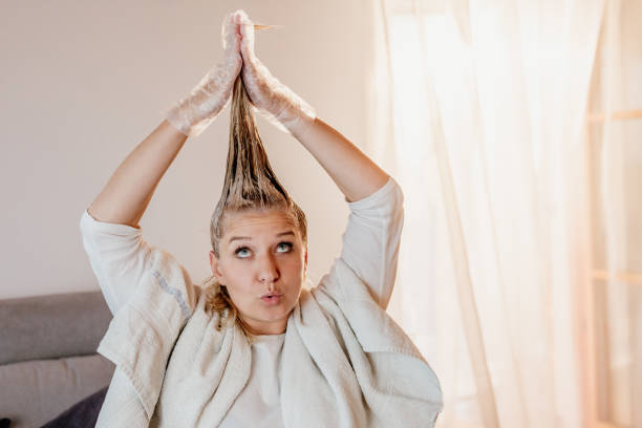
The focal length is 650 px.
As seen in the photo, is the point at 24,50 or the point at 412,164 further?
the point at 412,164

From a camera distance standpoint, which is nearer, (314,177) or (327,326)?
(327,326)

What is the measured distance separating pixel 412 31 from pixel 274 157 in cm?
62

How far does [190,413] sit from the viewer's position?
109cm

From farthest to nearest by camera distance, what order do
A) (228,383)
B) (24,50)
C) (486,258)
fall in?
(486,258), (24,50), (228,383)

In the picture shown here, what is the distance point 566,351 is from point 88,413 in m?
1.59

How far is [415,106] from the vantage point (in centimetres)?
215

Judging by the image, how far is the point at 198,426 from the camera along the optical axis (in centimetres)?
110

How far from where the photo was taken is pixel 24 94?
1831mm

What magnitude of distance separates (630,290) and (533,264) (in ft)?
1.06

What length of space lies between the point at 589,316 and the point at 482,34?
105 cm

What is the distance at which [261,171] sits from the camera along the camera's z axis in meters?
1.18

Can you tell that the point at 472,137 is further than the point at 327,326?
Yes

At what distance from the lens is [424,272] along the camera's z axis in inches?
87.3

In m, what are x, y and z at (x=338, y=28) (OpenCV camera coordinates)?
(0.06, -0.66, 2.33)

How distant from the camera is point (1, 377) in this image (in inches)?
64.0

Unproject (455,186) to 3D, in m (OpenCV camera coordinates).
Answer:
(0.44, -0.09, 2.13)

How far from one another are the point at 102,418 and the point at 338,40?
1.63 metres

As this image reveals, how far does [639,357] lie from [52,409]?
1.78 m

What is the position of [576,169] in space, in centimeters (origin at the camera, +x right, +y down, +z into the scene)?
(86, -15, 221)

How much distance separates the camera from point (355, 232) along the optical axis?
1.27m

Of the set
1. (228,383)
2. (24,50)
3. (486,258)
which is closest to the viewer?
(228,383)

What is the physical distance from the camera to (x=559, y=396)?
2287mm
